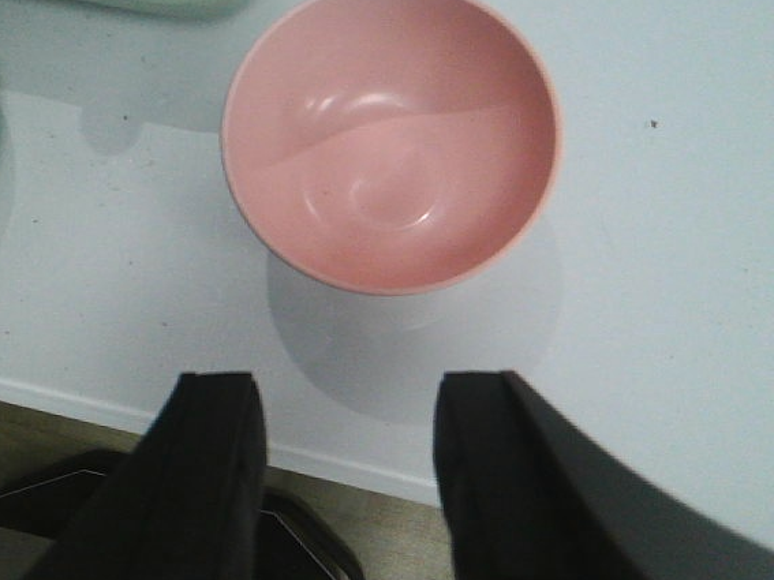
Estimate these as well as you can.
In the real world, how wide is the pink bowl? Spell it out. Answer: one hundred thirty-five millimetres
